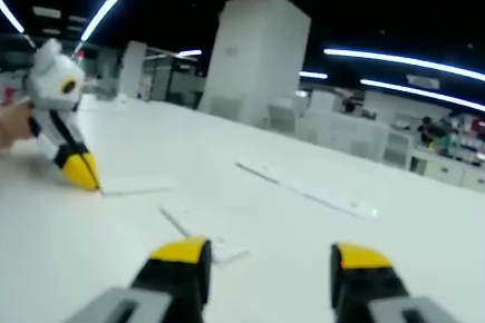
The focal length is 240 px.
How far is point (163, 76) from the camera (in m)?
4.940
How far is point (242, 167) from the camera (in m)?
0.436
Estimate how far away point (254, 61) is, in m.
3.012
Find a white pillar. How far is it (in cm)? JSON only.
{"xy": [262, 33], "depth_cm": 297.2}
